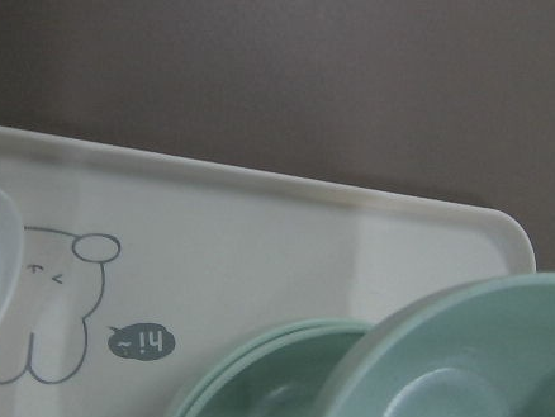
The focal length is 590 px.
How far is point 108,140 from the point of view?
24.6cm

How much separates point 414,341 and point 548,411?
58mm

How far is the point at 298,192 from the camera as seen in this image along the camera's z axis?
0.278 metres

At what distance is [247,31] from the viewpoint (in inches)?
10.61

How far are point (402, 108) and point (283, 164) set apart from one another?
0.072 metres

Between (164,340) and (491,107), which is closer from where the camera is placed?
(164,340)

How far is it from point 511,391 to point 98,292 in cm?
16.4

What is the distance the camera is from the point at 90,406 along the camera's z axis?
9.60 inches

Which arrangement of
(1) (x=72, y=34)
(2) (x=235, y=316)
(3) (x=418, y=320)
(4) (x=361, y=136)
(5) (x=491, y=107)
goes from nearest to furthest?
1. (3) (x=418, y=320)
2. (1) (x=72, y=34)
3. (2) (x=235, y=316)
4. (4) (x=361, y=136)
5. (5) (x=491, y=107)

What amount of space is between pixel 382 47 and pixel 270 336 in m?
0.152

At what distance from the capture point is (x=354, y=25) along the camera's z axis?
0.291 m

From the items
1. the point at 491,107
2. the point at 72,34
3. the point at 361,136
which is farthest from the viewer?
the point at 491,107

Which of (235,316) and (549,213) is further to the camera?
(549,213)

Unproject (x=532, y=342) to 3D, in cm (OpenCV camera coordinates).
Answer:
(8.6, 4.5, 19.9)

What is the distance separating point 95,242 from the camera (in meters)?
0.244

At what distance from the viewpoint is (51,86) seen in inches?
9.34

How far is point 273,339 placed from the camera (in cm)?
26.4

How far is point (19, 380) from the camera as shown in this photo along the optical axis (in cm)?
23.3

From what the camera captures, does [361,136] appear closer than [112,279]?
No

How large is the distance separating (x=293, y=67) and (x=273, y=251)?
0.285 feet

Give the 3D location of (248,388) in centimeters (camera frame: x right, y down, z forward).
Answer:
(-1.2, 7.7, 25.0)

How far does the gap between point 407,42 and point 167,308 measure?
0.178 metres

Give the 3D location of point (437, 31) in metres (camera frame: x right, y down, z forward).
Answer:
(0.083, -0.092, 0.310)
